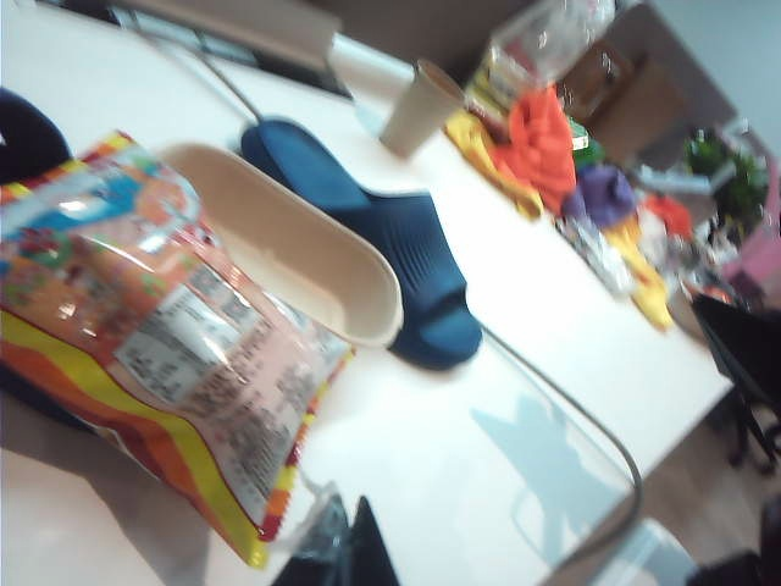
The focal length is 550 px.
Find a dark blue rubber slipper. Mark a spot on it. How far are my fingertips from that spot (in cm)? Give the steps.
Where the fingertips would meet: pixel (346, 516), depth: about 9.5 cm
Dark blue rubber slipper: pixel (441, 335), depth: about 44.8 cm
Forward = object depth - fingertip depth = 44.8 - 9.5 = 35.3 cm
Right of the fingertips: about 4.2 cm
Down from the fingertips: about -0.5 cm
Total distance = sqrt(forward^2 + right^2 + down^2) = sqrt(35.3^2 + 4.2^2 + (-0.5)^2) = 35.6 cm
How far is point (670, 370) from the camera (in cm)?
81.2
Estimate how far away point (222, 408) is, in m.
0.224
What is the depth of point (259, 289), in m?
0.252
